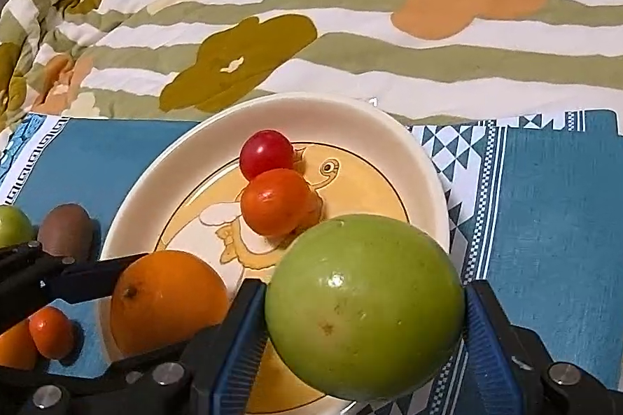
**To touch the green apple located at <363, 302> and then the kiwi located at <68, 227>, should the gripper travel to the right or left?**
Left

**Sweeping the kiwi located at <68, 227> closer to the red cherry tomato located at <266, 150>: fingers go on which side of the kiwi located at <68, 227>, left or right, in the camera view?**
Left

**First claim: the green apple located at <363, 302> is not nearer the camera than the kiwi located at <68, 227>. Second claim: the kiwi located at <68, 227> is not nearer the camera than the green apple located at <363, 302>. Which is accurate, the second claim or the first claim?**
The second claim

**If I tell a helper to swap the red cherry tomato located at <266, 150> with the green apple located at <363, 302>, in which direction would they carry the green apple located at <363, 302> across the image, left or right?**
Left

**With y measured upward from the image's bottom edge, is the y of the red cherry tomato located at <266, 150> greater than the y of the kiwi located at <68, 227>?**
Yes

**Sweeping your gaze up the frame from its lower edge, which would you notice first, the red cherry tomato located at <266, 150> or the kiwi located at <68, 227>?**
The kiwi

